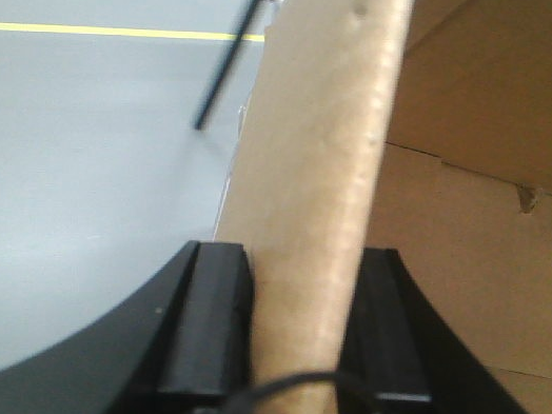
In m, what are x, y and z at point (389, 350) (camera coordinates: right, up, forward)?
(0.017, -0.022, 0.082)

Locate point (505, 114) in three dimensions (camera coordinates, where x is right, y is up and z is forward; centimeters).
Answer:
(12.5, 5.0, 28.1)

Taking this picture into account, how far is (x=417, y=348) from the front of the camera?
83 mm

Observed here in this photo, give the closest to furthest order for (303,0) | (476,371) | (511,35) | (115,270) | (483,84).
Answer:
(476,371) < (303,0) < (511,35) < (483,84) < (115,270)

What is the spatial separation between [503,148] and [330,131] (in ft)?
0.846

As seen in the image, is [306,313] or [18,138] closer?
[306,313]

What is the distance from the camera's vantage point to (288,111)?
5.07 inches

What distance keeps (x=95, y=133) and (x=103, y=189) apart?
120mm

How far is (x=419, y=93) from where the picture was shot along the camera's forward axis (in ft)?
0.946

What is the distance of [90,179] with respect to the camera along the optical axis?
1.130 m

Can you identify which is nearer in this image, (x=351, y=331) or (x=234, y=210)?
(x=351, y=331)

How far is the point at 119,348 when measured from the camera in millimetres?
76

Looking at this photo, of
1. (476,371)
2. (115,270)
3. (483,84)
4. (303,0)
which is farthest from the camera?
(115,270)

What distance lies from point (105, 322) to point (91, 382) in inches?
0.67

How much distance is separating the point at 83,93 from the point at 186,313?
1286 mm

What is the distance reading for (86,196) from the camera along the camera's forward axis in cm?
117.1

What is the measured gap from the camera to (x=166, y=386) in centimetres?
7.8

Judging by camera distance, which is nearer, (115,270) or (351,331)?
(351,331)

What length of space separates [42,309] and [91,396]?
124.2 centimetres

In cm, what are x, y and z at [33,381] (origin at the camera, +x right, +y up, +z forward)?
(-3.0, -2.1, 6.6)

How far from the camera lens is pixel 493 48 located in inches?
8.61

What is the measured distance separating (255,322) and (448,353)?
0.033 m

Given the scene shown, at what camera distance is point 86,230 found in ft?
3.790
